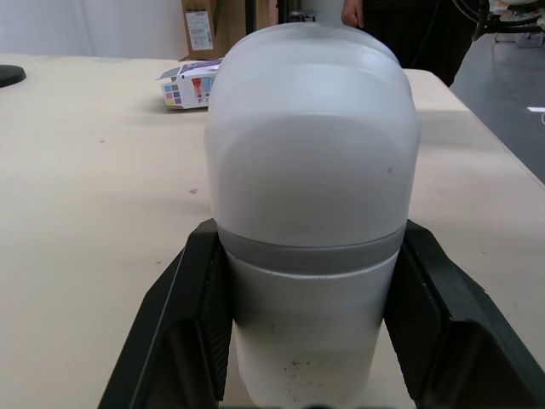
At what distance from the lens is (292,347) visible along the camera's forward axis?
0.253ft

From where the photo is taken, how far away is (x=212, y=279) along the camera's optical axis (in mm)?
66

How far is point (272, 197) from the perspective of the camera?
6.2cm

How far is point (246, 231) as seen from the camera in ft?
0.22

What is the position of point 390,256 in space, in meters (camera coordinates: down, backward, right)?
(0.011, -0.070, 0.024)

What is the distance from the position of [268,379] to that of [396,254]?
0.05 meters

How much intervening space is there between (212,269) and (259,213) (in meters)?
0.01

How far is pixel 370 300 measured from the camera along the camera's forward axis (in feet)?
0.24

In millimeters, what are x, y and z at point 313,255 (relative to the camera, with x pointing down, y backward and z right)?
(10, -65, 7)

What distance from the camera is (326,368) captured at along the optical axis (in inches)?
3.15

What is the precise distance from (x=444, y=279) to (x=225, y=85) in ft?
0.19

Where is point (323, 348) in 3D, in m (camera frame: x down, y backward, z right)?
(0.033, -0.077, 0.011)

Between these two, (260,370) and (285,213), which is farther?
(260,370)

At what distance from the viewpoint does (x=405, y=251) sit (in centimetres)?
7.1

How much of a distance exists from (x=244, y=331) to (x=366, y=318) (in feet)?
0.10

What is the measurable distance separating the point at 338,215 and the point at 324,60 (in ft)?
0.10

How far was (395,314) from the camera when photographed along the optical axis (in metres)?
0.07

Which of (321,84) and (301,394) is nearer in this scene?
(321,84)

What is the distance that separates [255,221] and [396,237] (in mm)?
29

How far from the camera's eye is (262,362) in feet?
0.27
